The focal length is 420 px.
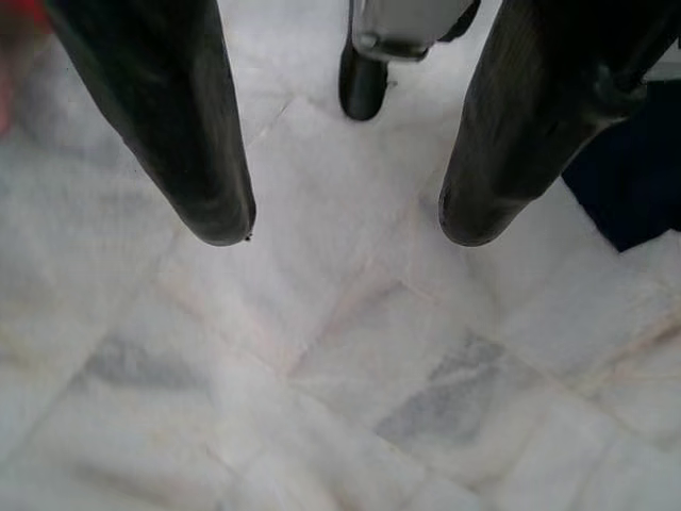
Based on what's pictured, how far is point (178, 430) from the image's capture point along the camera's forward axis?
68.6 centimetres

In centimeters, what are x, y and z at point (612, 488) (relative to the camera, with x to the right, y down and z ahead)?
(51.6, 43.2, 80.3)

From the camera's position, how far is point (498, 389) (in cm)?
72.1

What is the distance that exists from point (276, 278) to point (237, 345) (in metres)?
0.130

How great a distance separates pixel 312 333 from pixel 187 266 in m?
0.221

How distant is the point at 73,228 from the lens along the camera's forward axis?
621 mm

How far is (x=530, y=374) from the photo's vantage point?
0.727 metres

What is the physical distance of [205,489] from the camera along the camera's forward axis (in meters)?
0.698

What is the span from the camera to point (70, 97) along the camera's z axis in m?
0.597

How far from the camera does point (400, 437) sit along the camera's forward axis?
28.03 inches

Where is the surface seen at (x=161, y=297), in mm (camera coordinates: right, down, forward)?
(-278, 55, 653)

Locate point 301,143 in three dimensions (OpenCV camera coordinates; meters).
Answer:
(-0.059, -0.175, 0.628)

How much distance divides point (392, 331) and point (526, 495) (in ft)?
1.335

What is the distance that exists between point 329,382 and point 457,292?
10.17 inches

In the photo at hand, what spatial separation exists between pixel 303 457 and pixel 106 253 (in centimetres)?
44.8

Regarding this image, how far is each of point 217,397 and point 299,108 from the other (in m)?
0.470

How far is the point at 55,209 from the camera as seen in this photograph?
2.022 ft

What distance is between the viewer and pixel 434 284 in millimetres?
695
